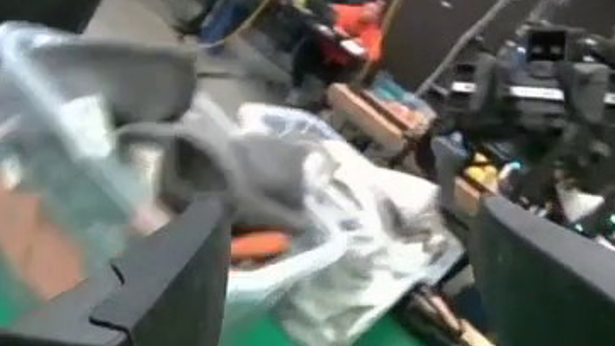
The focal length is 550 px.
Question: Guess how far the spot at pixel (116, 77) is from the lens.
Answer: 1.3 feet.

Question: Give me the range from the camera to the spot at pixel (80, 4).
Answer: 5.6 feet.

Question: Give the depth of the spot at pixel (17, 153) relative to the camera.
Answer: 1.3 feet.

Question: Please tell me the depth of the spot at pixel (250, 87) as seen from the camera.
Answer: 13.8 feet.

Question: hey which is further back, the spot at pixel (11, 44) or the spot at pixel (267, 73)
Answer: The spot at pixel (267, 73).

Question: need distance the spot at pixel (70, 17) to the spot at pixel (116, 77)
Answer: 5.1 feet.

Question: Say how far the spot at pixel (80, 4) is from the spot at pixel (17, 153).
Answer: 5.0 feet.

